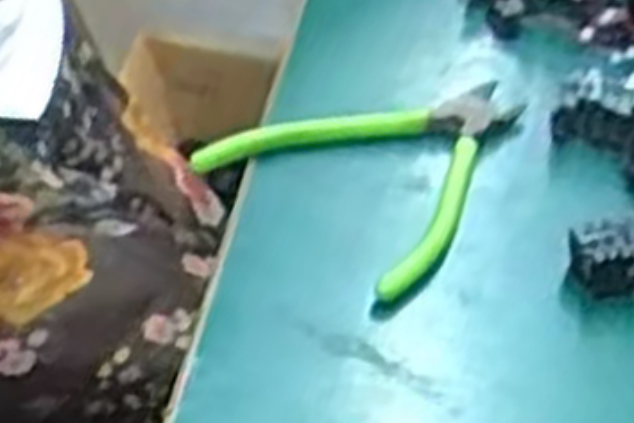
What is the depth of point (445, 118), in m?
0.577
